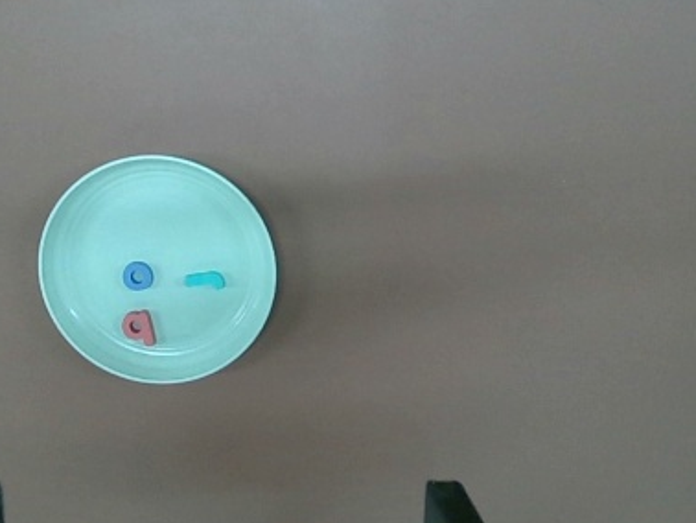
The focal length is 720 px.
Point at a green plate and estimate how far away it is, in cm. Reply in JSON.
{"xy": [155, 251], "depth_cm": 60.9}
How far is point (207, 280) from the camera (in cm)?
61.1
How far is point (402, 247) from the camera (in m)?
0.607
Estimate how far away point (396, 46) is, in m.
0.568
